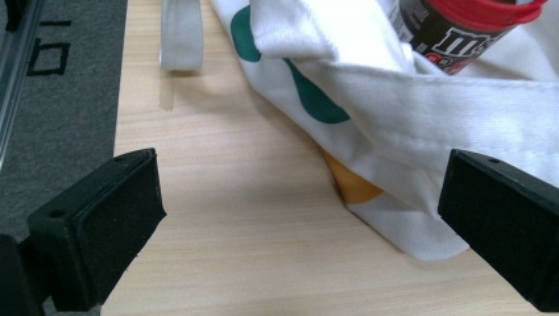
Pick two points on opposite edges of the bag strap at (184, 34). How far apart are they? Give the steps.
Physical span ≈ 2.2 cm
Edges: (161, 34), (202, 34)
Apparent span = 202 - 161 = 41 px
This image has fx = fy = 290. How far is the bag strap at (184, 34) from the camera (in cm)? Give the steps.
Distance = focal length × physical span / apparent span = 290 × 2.2 / 41 = 15.6 cm
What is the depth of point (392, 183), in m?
0.146
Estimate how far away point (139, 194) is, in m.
0.079
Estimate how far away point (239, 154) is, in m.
0.186
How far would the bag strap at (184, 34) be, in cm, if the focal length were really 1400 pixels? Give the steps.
Distance = focal length × physical span / apparent span = 1400 × 2.2 / 41 = 75.1 cm
